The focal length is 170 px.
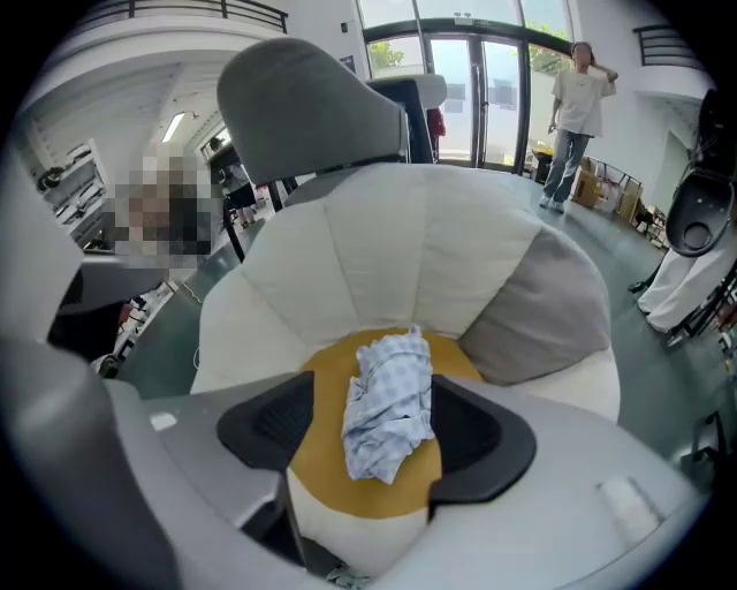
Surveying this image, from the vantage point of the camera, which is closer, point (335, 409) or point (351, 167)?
point (335, 409)

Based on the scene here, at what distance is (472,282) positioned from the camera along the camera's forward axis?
1.000ft

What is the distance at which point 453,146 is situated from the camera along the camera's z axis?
7.513ft

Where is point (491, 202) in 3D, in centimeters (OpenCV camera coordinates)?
(22.8, -16.9, 26.8)

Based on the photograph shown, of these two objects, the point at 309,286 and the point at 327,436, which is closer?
the point at 327,436

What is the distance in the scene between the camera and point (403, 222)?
1.069ft

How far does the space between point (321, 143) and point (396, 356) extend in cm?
40.1

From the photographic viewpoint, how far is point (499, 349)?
10.67 inches

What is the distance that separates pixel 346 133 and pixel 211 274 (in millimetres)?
1631

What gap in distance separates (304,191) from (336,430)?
0.58 m

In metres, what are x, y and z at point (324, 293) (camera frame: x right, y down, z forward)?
(-0.102, 0.003, 0.372)

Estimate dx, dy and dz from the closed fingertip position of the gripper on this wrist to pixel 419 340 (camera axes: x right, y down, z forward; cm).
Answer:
(8.2, 2.1, 14.7)

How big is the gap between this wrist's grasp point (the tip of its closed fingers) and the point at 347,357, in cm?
26.3

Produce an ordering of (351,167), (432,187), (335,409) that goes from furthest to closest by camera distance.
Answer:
(351,167)
(432,187)
(335,409)

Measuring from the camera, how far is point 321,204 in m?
0.37

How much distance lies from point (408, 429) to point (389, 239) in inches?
12.32

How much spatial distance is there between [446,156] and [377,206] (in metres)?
3.33

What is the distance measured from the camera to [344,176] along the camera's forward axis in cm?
36.4

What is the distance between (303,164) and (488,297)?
465 mm

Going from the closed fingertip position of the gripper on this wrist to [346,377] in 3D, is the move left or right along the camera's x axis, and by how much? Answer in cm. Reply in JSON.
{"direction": "left", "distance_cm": 4.1}

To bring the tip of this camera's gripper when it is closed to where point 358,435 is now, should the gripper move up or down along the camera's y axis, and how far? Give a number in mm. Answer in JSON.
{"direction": "down", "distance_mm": 131}

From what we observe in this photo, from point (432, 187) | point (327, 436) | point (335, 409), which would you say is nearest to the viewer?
point (327, 436)

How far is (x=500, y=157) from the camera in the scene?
2086 millimetres

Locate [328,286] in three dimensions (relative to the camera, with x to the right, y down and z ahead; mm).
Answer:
(-92, -12, 373)

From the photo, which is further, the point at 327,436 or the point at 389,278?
the point at 389,278

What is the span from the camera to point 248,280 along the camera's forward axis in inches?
13.56

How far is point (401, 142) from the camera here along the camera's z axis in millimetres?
323
